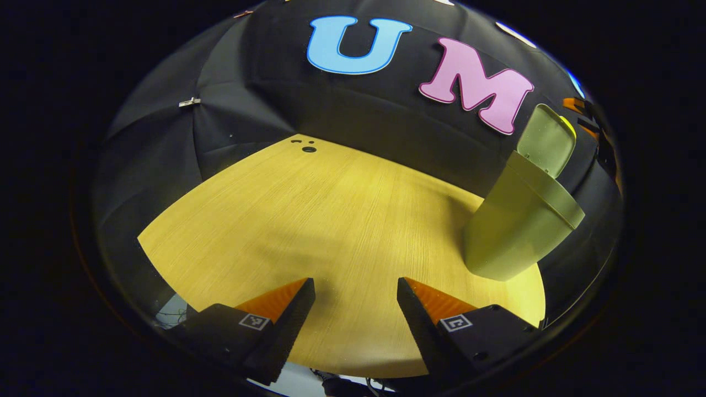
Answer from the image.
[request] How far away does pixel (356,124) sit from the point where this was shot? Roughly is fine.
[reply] 60 centimeters
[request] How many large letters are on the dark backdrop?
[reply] Two
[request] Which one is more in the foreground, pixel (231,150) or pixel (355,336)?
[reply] pixel (355,336)
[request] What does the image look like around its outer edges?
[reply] Very dark, with a curved fisheye border
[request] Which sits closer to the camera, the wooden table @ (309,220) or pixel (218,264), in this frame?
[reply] pixel (218,264)
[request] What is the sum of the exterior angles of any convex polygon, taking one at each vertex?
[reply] The exterior angles of any convex polygon add up to 360 degrees.
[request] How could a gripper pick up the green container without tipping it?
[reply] Grip its body gently and keep it upright
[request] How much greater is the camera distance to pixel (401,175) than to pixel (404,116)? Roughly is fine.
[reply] 12 centimeters
